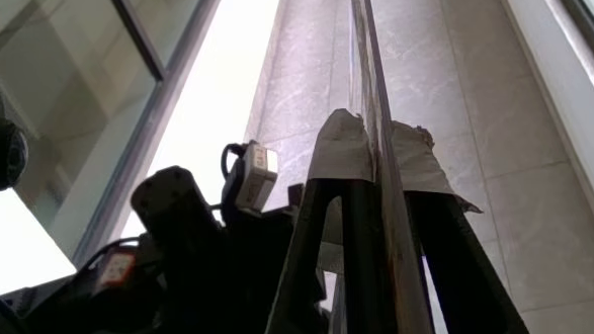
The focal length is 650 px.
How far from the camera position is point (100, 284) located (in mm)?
572

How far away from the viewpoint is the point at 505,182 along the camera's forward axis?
87.75 inches

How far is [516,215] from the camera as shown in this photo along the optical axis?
2095 millimetres

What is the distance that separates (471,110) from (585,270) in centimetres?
94.8

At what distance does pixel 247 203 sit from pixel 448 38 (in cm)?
279.1

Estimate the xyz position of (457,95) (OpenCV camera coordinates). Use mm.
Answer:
(679, -299, 2725)

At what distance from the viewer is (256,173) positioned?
1.663 feet

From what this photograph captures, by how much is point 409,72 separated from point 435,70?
0.466 feet

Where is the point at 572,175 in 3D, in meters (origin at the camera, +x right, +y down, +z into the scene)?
(0.907, 0.028, 2.115)

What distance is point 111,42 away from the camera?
219.2cm

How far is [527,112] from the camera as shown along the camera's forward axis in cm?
244.2

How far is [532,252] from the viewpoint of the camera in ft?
6.395

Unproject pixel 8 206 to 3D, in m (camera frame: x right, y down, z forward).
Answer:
(-0.567, 0.079, 1.308)

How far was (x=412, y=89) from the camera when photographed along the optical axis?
114.13 inches

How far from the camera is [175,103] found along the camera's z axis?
2.186 meters
